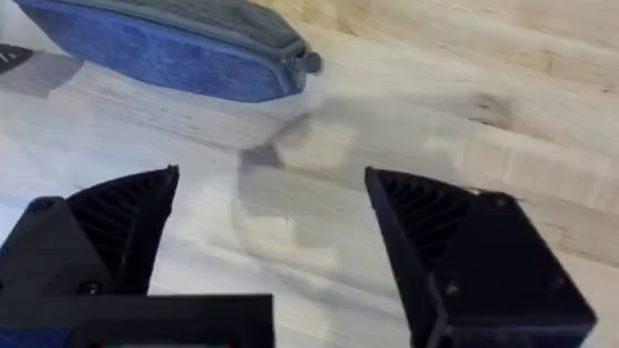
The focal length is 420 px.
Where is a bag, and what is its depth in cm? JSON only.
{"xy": [186, 38], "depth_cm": 31.3}
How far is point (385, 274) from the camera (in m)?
0.39
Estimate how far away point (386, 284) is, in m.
0.39
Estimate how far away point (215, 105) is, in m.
0.40
